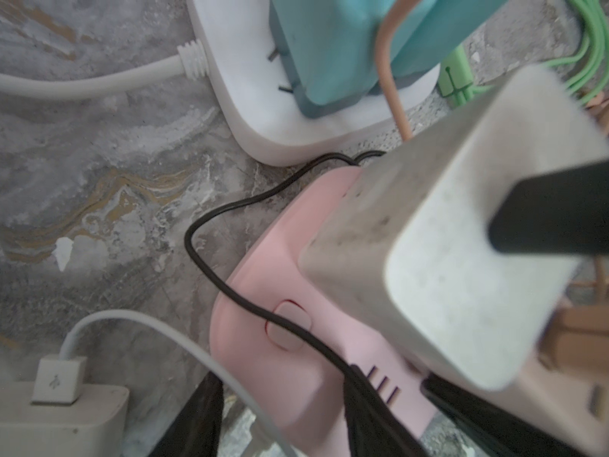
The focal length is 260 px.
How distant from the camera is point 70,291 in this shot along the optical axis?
0.098m

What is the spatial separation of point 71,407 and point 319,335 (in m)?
0.091

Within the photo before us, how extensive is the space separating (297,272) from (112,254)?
0.080m

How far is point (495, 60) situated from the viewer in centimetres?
17.1

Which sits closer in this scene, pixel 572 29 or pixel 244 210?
pixel 244 210

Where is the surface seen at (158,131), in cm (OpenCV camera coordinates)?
(-6.6, -4.1, 11.1)

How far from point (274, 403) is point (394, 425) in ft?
0.141

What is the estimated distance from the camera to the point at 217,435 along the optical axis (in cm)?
8.1

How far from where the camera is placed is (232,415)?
4.45 inches

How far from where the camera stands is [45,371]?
3.21 inches

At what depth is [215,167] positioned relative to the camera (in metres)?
0.118

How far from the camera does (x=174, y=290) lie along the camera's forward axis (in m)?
0.109

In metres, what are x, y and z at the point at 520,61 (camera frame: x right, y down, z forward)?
(0.135, -0.098, 0.176)

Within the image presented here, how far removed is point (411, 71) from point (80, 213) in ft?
0.457

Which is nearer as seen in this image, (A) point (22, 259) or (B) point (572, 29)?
(A) point (22, 259)

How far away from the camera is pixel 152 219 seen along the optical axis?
0.108 m

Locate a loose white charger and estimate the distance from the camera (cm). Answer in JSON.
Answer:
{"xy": [35, 419], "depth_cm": 7.3}

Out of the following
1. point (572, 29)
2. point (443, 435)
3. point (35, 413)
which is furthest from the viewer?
point (572, 29)
